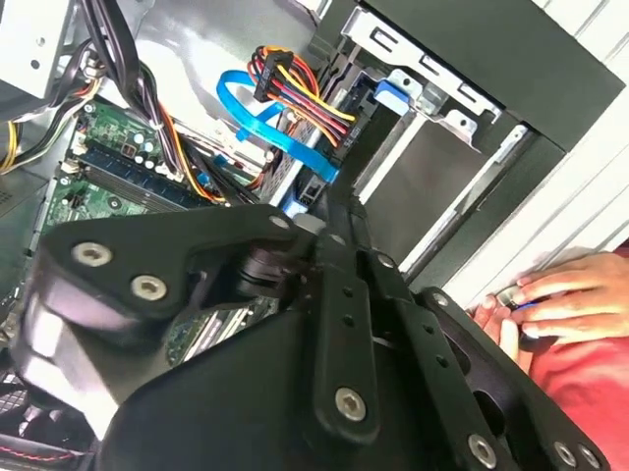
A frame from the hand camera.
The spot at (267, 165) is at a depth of 28.1 cm.
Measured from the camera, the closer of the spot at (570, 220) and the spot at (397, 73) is the spot at (397, 73).
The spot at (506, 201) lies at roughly 19.5 cm from the camera.
